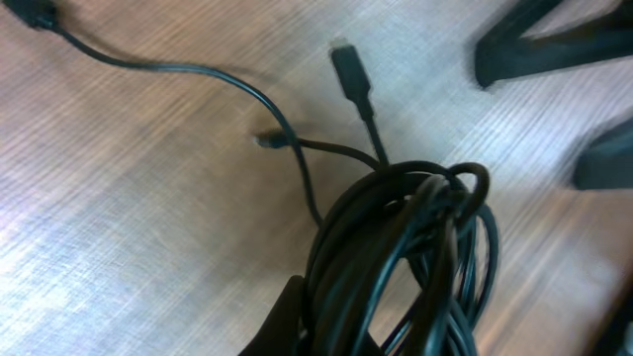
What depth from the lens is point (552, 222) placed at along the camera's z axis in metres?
0.252

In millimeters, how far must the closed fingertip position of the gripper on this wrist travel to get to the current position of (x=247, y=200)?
89

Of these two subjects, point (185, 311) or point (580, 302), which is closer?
point (185, 311)

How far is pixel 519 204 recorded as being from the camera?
24.0cm

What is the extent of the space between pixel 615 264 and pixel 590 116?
133mm

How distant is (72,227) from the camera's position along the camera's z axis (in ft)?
0.485

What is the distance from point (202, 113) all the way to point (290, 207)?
2.70 inches

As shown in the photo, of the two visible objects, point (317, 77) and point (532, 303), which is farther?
point (532, 303)

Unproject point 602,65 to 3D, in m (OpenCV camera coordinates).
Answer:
(0.241, -0.095, 0.268)

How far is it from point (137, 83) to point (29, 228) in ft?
0.268

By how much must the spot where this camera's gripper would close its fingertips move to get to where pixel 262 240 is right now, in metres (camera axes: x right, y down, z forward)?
(-0.029, 0.000, 0.082)

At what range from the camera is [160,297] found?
6.32 inches

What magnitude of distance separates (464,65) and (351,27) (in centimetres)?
8.7

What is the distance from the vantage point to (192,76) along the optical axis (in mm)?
163

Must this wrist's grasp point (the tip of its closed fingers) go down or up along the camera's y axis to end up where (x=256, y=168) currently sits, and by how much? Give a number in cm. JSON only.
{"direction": "up", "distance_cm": 3.9}

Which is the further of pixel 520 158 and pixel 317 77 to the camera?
pixel 520 158

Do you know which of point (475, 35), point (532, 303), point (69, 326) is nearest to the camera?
point (69, 326)

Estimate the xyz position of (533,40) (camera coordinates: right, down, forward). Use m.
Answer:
(0.064, -0.041, 0.094)

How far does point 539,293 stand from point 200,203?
26.1cm

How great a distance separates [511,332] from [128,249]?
26.7 centimetres

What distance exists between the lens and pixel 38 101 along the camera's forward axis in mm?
142

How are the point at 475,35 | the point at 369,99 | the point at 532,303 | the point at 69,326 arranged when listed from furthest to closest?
the point at 532,303 → the point at 475,35 → the point at 369,99 → the point at 69,326

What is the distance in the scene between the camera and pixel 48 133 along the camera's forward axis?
0.144 meters

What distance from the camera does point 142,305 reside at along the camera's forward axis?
0.158m

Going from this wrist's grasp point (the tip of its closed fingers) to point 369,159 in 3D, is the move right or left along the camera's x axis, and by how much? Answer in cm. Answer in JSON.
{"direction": "right", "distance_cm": 3.3}

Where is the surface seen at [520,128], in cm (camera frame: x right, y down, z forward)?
(15.3, -3.8, 23.9)

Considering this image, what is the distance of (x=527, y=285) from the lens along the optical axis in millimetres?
245
